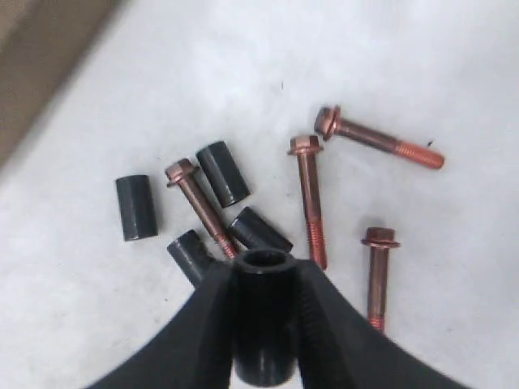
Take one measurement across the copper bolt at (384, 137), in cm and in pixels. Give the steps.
Actual size ~ 5.4 cm
Edges: (316, 119), (426, 148)
Size in pixels = sqrt((426 - 316)**2 + (148 - 119)**2) = 114 px
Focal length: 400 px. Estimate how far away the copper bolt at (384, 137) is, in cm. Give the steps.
Depth = focal length * actual size / size in pixels = 400 * 5.4 / 114 = 18.9 cm
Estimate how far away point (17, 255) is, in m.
0.19
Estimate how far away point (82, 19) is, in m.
0.18
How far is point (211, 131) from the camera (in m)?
0.19
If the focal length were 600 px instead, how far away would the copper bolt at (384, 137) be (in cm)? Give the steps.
Depth = focal length * actual size / size in pixels = 600 * 5.4 / 114 = 28.4 cm
